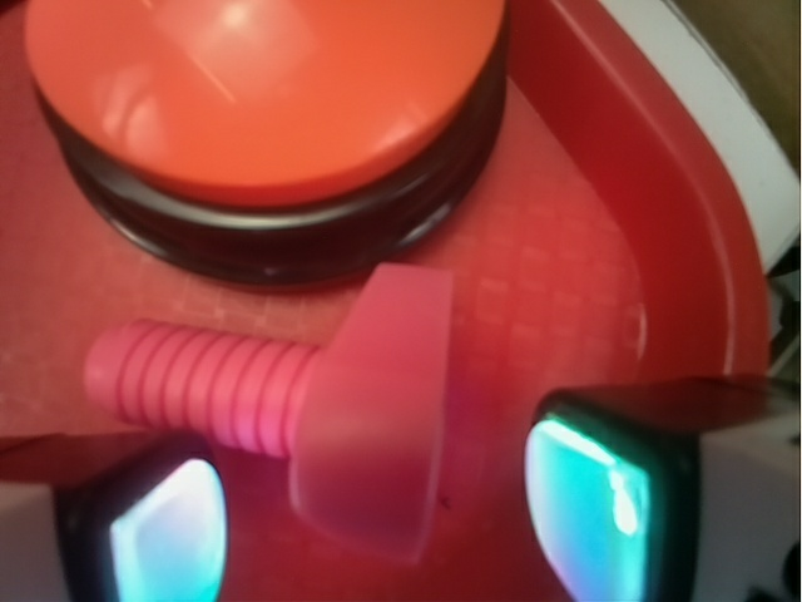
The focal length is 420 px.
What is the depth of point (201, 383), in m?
0.060
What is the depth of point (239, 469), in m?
0.078
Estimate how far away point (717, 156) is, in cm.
7.5
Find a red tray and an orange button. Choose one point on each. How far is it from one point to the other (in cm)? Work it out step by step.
Red tray: at (599, 251), depth ≈ 8.8 cm
Orange button: at (246, 103), depth ≈ 5.2 cm
Offset in the image plane ≈ 6.6 cm
Depth offset = 8.8 - 5.2 = 3.6 cm
Straight-line distance = √(offset in the image plane² + depth offset²) = √(6.6² + 3.6²) = 7.5 cm
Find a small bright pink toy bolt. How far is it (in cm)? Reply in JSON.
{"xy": [352, 410], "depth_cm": 4.0}
